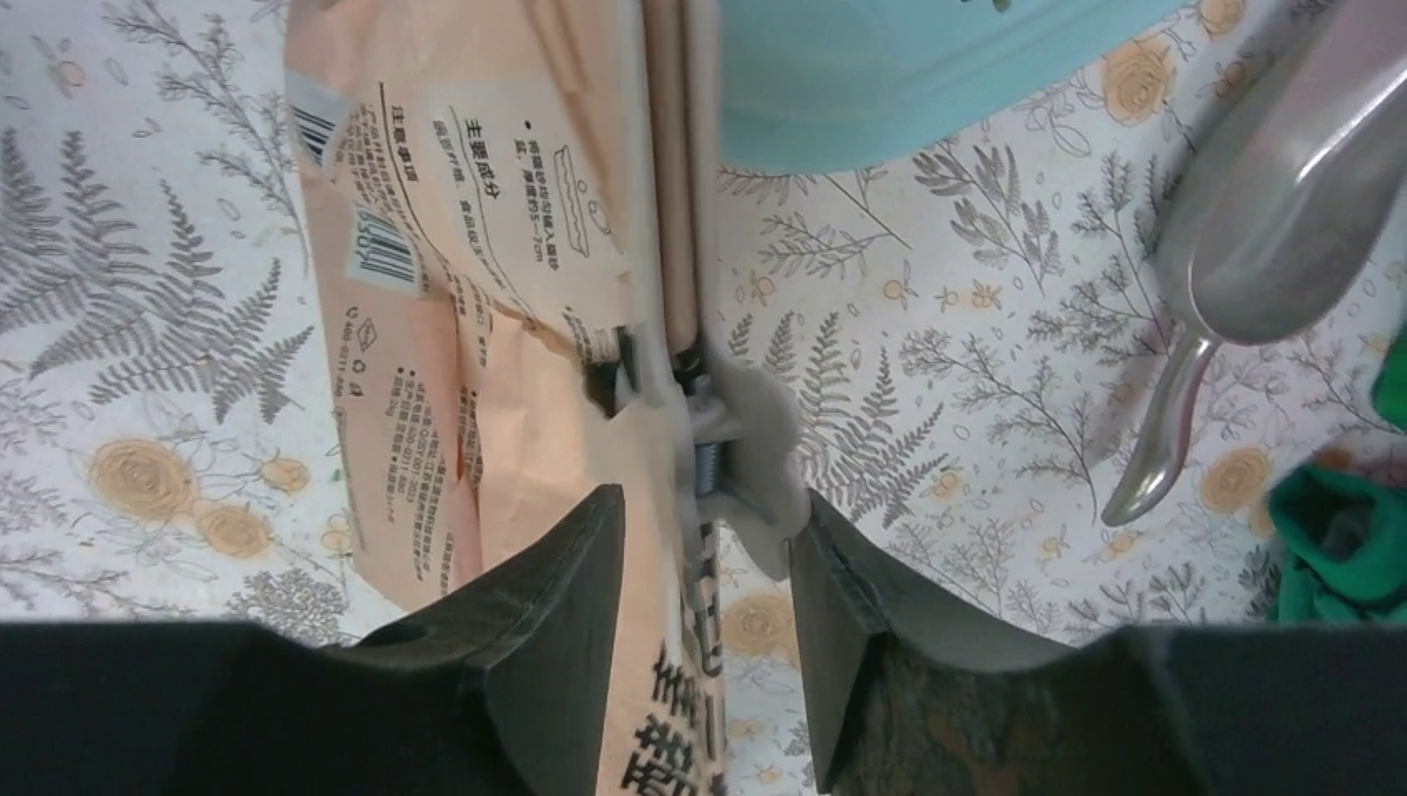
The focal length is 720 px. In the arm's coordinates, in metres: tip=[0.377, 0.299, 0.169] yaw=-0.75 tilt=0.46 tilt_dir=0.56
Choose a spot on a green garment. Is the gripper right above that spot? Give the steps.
Green garment: at (1341, 514)
Where the gripper would land: (659, 288)
Error right in the picture ≈ 0.342 m
Error up in the picture ≈ -0.125 m
Picture right, in the arm's axes = (cos(yaw), sin(yaw)) = (cos(-0.75), sin(-0.75)) = (0.732, -0.682)
Picture up, in the arm's axes = (-sin(yaw), cos(yaw)) = (0.682, 0.732)
Move = error right · picture right + error up · picture up = 0.342 · (0.732, -0.682) + (-0.125) · (0.682, 0.732) = (0.165, -0.325) m
Target = tip + move = (0.377, 0.299) + (0.165, -0.325) = (0.542, -0.026) m
Distance to move = √(0.165² + (-0.325)²) = 0.364 m
Lined up (within 0.02 m)? 0.364 ≥ 0.02, so no
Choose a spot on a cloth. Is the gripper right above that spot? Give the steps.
Cloth: at (939, 281)
Where the gripper would land: (659, 288)
Error right in the picture ≈ 0.121 m
Error up in the picture ≈ -0.002 m
Picture right, in the arm's axes = (cos(yaw), sin(yaw)) = (cos(-0.75), sin(-0.75)) = (0.732, -0.682)
Picture up, in the arm's axes = (-sin(yaw), cos(yaw)) = (0.682, 0.732)
Move = error right · picture right + error up · picture up = 0.121 · (0.732, -0.682) + (-0.002) · (0.682, 0.732) = (0.087, -0.084) m
Target = tip + move = (0.377, 0.299) + (0.087, -0.084) = (0.464, 0.215) m
Distance to move = √(0.087² + (-0.084)²) = 0.121 m
Lined up (within 0.02 m)? 0.121 ≥ 0.02, so no
